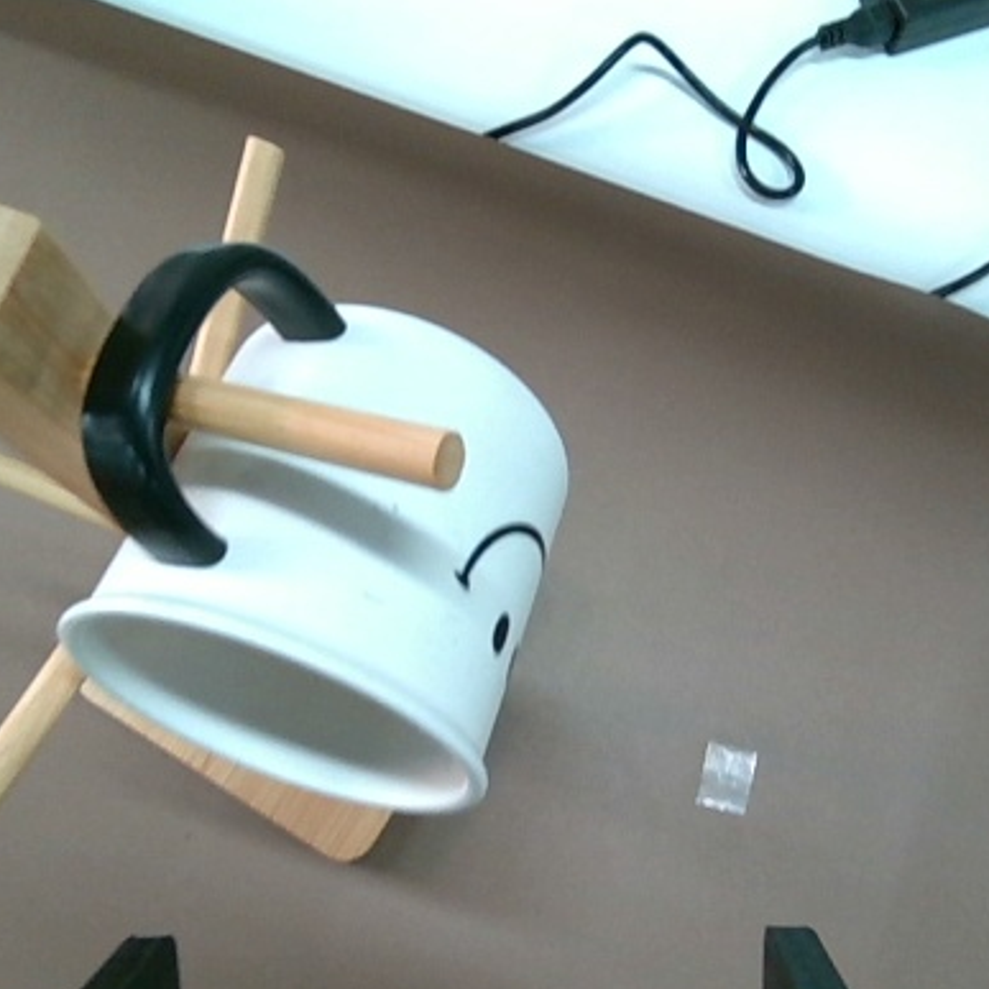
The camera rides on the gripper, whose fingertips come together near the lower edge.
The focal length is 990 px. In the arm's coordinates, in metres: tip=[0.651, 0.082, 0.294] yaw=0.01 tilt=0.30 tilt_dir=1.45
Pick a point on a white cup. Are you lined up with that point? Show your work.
White cup: pixel (336, 658)
Going straight down, the gripper lands at: (496, 853)
Error right in the picture ~ -0.025 m
Error up in the picture ~ 0.050 m
Picture right, in the arm's axes = (cos(yaw), sin(yaw)) = (cos(0.01), sin(0.01)) = (1.000, 0.010)
Picture up, in the arm's axes = (-sin(yaw), cos(yaw)) = (-0.010, 1.000)
Move = error right * picture right + error up * picture up = -0.025 * (1.000, 0.010) + 0.050 * (-0.010, 1.000) = (-0.026, 0.050) m
Goal = tip + move = (0.651, 0.082) + (-0.026, 0.050) = (0.625, 0.132) m
Length of the move = sqrt((-0.026)**2 + 0.050**2) = 0.056 m
Lined up (within 0.02 m)? 0.056 >= 0.02, so no
